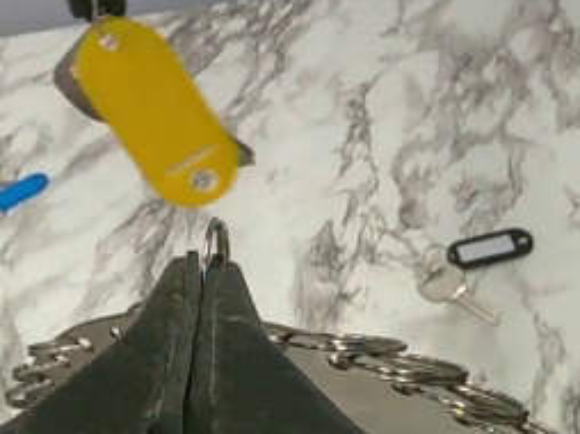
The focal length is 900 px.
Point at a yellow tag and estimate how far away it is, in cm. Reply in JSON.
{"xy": [133, 76], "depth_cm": 19.9}
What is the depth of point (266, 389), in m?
0.091
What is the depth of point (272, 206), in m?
0.592
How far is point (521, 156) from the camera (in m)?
0.556
